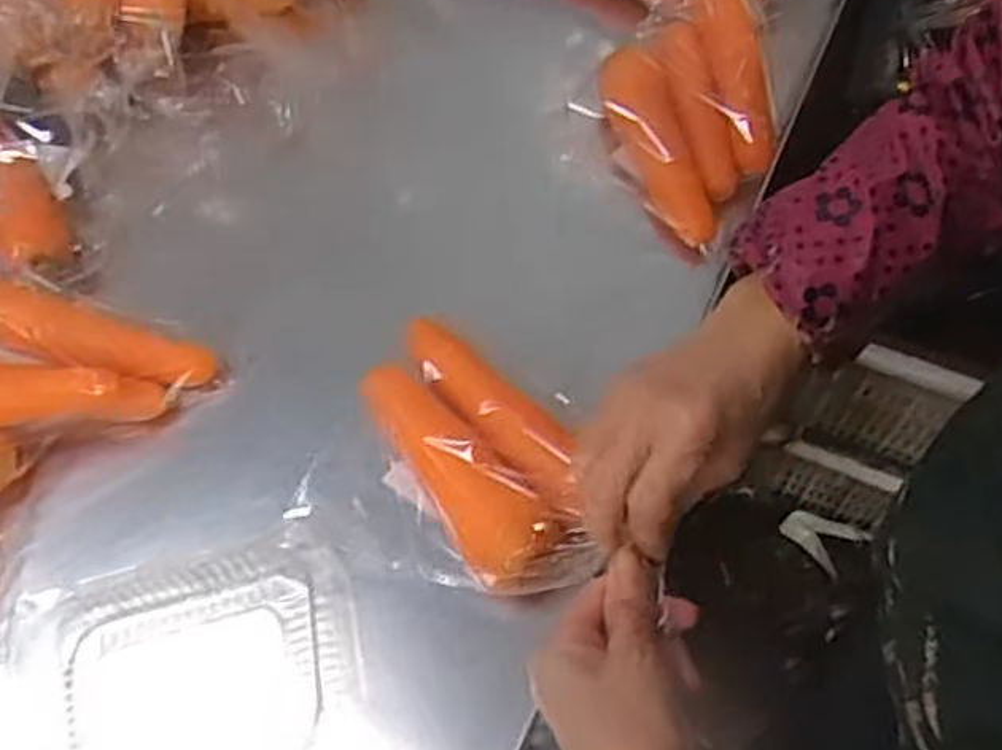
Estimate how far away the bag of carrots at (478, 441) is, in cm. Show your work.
Edge pixels: (410, 325), (577, 582)
Real span ≈ 18.6 cm
Span in pixels = √((577 - 410)² + (582 - 325)²) = 306 px
Focal length ≈ 940 px
Distance from the camera = focal length × real span / span in pixels = 940 × 18.6 / 306 = 57.1 cm
